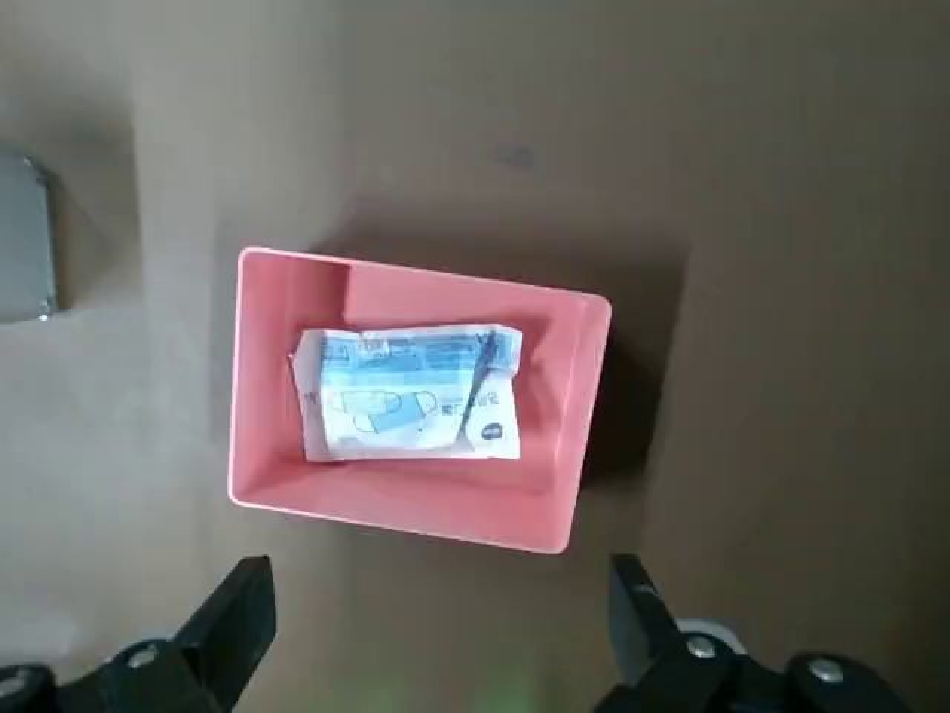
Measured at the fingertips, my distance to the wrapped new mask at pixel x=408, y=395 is 0.43 m.
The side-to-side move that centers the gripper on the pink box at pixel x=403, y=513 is 0.06 m left.
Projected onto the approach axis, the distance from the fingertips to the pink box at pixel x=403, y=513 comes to 0.39 m.
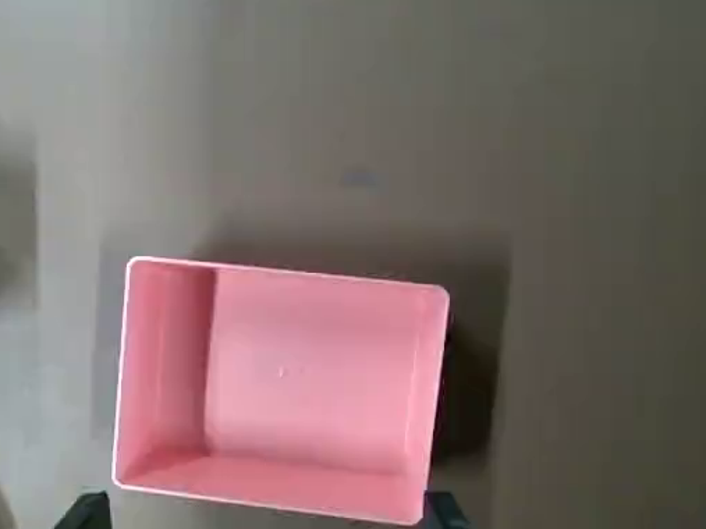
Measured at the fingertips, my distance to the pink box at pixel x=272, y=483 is 0.45 m.
